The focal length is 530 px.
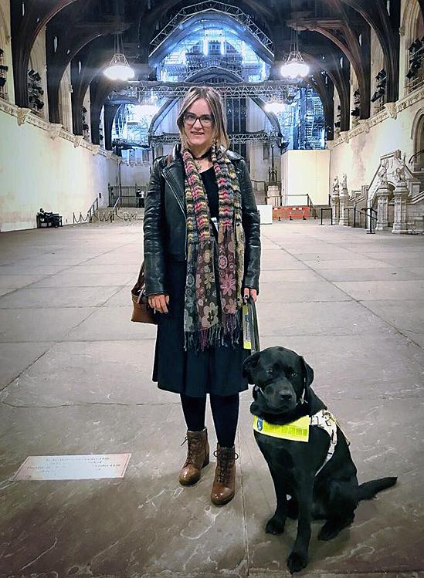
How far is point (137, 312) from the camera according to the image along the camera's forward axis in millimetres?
2615

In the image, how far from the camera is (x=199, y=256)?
237 centimetres

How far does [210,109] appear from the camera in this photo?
245 cm

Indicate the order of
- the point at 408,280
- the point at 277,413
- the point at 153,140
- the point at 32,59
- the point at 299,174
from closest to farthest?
the point at 277,413 → the point at 408,280 → the point at 32,59 → the point at 299,174 → the point at 153,140

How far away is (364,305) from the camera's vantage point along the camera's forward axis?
260 inches

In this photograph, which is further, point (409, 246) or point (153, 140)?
point (153, 140)

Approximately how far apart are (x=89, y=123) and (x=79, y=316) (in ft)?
119

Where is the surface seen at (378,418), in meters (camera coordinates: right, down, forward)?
(1.03, 0.80, 3.25)

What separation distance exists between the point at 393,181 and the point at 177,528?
21.6m

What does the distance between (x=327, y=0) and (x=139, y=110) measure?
78.2ft

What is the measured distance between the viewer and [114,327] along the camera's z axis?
5.74 metres

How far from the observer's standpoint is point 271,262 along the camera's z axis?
11328mm

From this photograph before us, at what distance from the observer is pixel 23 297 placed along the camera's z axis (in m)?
7.58

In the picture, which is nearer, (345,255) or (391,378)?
(391,378)

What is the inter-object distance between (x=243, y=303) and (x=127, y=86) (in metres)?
38.9

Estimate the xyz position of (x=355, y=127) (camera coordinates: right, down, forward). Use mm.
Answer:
(8995, -10107, 33062)

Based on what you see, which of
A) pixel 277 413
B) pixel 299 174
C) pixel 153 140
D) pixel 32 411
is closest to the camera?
pixel 277 413

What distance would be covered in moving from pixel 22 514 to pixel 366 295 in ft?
19.1

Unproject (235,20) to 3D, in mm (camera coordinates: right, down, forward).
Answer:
(1704, -19771, 38844)

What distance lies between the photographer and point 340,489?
214 centimetres

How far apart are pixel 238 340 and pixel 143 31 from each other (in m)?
34.4

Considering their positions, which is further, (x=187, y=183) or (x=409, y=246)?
(x=409, y=246)

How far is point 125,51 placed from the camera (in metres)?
31.6
